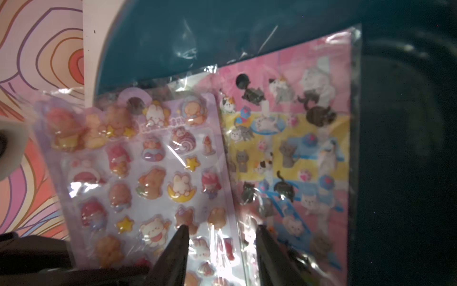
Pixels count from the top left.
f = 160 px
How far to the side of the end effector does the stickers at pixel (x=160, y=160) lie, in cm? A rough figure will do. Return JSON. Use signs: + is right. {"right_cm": -4}
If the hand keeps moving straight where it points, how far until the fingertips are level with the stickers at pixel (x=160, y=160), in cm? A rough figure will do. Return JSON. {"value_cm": 3}
